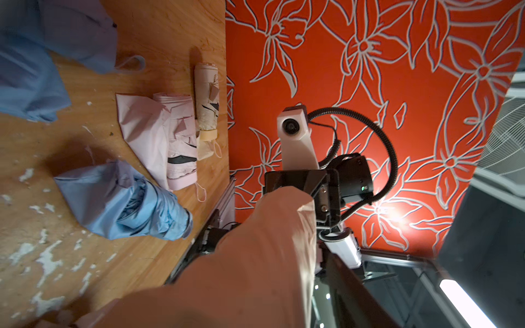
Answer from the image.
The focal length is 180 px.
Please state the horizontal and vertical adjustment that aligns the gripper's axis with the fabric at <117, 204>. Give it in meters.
left: 0.151, down: 0.035
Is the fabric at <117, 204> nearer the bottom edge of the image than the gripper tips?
no
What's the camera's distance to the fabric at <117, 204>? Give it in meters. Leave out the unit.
0.187
